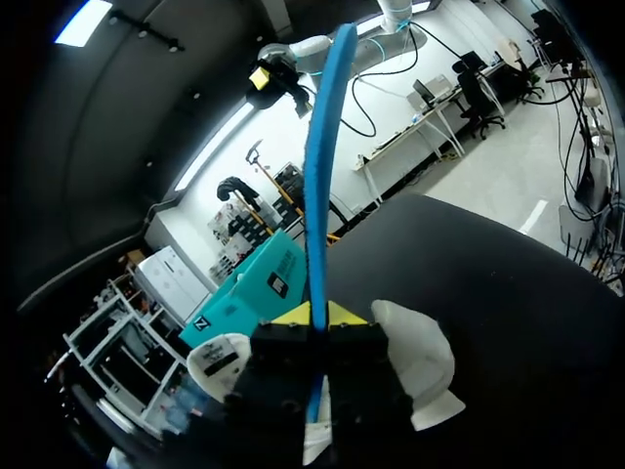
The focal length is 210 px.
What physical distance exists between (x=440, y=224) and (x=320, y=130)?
345mm

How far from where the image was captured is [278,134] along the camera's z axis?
292.8 centimetres

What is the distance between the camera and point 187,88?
2038 mm

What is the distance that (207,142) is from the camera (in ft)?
8.65

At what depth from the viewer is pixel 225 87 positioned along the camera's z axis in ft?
8.02

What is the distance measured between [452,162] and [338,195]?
5.937 feet

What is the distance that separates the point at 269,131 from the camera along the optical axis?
293.6 centimetres

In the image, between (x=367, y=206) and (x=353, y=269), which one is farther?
(x=367, y=206)

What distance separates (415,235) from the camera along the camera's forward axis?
0.36 meters

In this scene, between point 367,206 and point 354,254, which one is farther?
point 367,206

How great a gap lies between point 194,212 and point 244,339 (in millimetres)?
4108

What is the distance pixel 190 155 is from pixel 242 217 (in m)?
1.45

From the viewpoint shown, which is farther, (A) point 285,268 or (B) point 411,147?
(B) point 411,147

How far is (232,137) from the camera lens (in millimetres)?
3041

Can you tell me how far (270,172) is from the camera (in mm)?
3028

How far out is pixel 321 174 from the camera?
2.89 inches

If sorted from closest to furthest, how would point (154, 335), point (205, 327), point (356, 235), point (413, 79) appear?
point (205, 327) → point (356, 235) → point (154, 335) → point (413, 79)

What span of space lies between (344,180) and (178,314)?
10.794 ft

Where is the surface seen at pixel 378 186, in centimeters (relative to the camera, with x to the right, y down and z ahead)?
(96.6, -68.8, 309.4)

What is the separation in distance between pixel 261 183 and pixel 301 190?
2.747 ft

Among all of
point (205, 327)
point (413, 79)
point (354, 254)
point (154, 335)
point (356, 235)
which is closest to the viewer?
point (205, 327)

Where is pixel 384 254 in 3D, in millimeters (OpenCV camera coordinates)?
(137, 50, 401)

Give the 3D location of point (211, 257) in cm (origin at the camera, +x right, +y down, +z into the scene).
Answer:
(-201.7, 52.8, 354.0)
